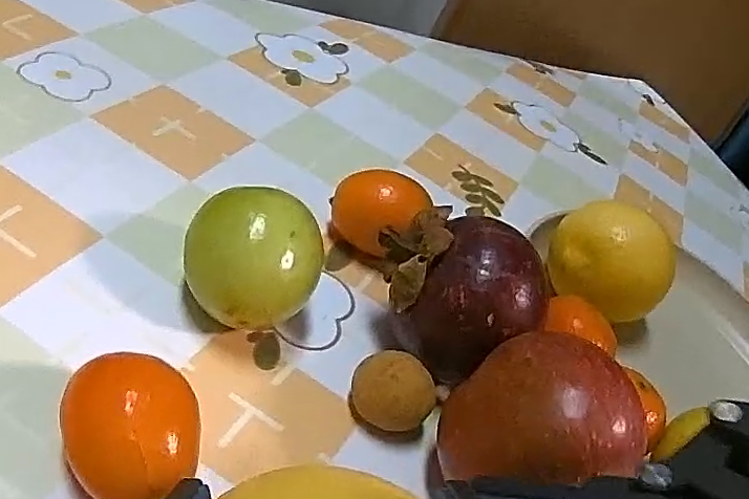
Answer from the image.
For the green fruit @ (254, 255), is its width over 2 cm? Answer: yes
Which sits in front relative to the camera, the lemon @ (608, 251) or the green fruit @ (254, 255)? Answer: the green fruit
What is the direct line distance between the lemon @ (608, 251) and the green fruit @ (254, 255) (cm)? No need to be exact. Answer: 16 cm
